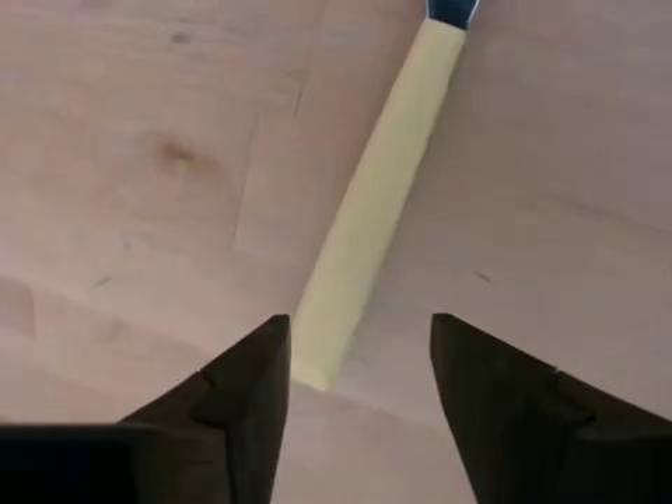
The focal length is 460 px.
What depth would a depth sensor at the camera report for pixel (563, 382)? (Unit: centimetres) 7.1 cm
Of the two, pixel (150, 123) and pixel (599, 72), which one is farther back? Pixel (150, 123)
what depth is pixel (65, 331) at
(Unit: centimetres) 18.9 cm
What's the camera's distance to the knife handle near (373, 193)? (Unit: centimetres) 12.9 cm
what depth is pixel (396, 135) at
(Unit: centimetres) 12.1 cm
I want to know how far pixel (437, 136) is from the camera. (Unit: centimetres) 12.2 cm
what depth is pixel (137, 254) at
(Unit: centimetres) 16.0 cm
